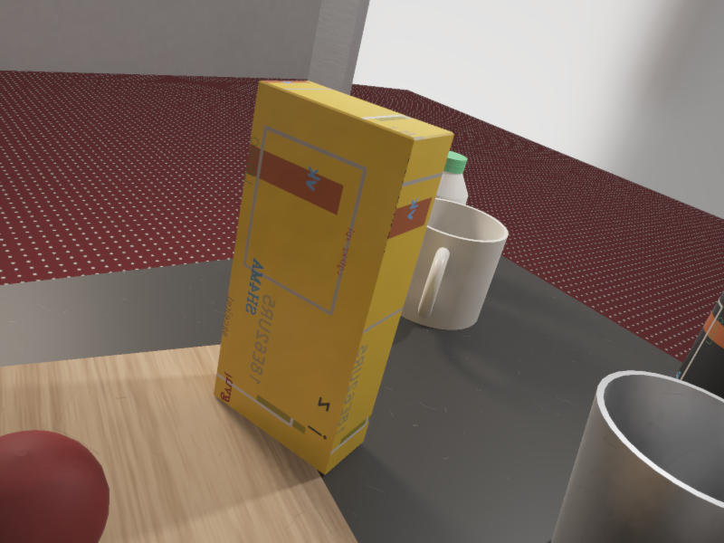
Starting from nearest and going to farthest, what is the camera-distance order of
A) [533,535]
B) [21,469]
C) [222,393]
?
[21,469], [533,535], [222,393]

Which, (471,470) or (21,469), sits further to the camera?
(471,470)

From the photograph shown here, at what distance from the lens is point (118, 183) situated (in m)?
2.268

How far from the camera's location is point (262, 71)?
4.943 metres

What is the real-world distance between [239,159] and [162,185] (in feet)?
1.913

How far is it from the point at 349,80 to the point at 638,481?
1.781 metres

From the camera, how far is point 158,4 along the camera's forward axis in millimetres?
3931

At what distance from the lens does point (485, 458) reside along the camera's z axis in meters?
0.352

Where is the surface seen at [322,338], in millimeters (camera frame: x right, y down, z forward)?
(-19, 32, 285)

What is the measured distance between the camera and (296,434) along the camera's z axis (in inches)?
12.32

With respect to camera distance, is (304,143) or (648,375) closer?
(304,143)

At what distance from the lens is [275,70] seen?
5052mm

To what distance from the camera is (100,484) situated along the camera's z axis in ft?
0.727

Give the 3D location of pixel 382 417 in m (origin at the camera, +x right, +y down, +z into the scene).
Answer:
(0.013, 0.090, 0.364)

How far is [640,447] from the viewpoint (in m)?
0.298

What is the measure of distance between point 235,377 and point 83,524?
12.7 centimetres

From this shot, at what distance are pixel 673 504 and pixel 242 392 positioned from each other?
0.702ft
